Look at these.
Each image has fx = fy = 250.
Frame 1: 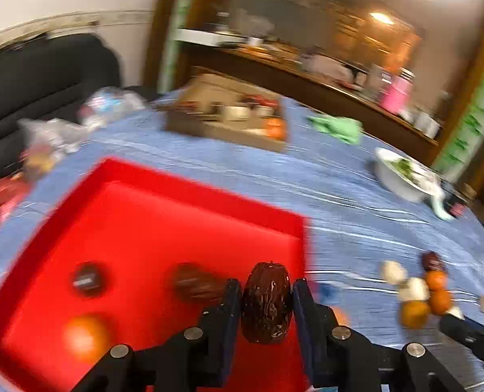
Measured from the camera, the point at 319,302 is 8.1 inches away.
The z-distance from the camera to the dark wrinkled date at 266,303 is 3.9 inches.
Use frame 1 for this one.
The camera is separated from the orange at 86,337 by 4.3 inches.
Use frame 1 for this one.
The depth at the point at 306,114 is 24.9 inches.
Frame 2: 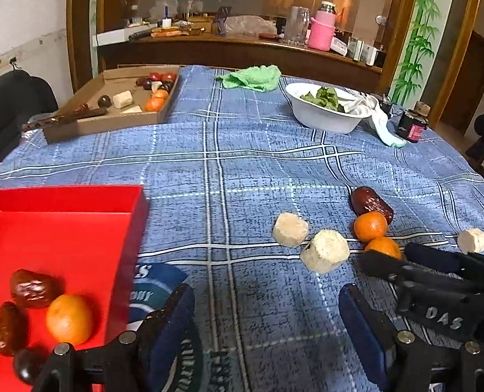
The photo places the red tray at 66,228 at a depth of 7.7 inches.
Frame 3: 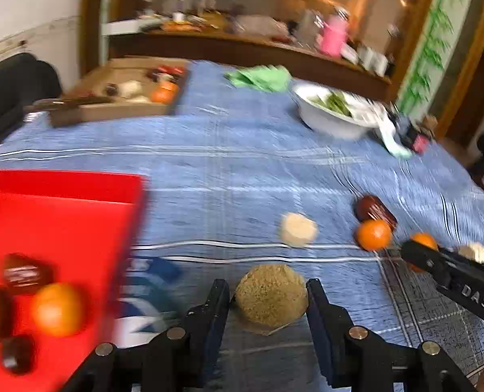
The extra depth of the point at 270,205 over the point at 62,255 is 3.0 inches.
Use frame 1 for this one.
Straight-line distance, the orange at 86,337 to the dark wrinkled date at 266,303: 4.5 inches.
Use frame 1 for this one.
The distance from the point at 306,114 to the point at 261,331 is 24.7 inches.
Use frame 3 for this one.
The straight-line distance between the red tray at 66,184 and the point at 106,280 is 5.1 inches.
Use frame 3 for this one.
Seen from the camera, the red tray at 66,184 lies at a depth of 7.6 inches.
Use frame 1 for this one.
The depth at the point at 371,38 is 30.8 inches.
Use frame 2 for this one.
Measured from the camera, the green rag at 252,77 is 20.4 inches away.
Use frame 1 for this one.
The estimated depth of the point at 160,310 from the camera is 6.6 inches.
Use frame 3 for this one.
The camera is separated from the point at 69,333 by 4.2 inches.
